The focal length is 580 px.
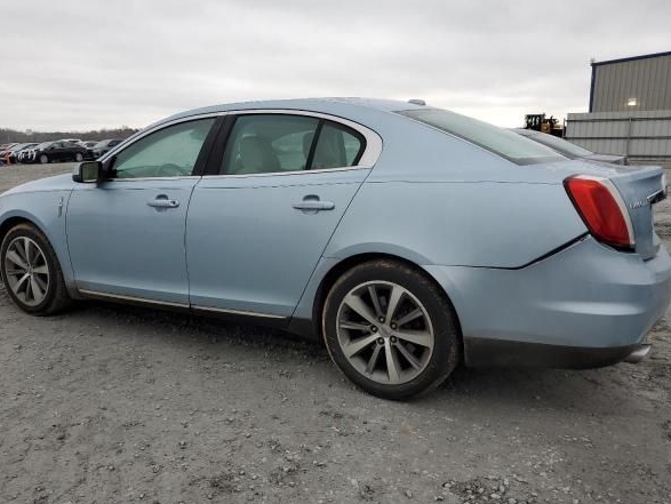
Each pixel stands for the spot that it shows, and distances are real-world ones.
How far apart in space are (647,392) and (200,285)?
254 centimetres

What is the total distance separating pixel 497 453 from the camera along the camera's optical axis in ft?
8.17

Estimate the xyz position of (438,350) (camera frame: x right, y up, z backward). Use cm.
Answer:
(49, -47, -274)

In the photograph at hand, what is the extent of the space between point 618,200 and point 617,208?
4cm

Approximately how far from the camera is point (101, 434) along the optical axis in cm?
263

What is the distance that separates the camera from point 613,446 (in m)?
2.54

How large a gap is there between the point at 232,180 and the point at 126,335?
4.70 ft

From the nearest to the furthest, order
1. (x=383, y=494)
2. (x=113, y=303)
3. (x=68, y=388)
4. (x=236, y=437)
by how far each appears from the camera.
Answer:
(x=383, y=494)
(x=236, y=437)
(x=68, y=388)
(x=113, y=303)

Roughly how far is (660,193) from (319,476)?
2.10 meters

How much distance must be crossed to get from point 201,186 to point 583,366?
7.44 ft

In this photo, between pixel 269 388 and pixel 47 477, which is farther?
pixel 269 388

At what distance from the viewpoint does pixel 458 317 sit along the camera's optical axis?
8.80 feet

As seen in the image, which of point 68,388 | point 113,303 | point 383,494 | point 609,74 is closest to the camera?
point 383,494

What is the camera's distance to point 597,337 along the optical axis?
2.45 m

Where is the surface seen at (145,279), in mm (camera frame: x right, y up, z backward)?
(-1219, -176, -3679)

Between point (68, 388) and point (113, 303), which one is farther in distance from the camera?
point (113, 303)

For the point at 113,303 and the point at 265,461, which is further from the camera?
the point at 113,303

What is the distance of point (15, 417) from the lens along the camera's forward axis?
2788 millimetres

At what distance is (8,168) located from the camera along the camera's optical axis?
31316mm

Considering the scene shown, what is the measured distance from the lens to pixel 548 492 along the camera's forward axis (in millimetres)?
2215

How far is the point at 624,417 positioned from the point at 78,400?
8.96 feet

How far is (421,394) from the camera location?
287 cm

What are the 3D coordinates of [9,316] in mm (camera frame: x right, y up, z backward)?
(-2484, -488, -4353)
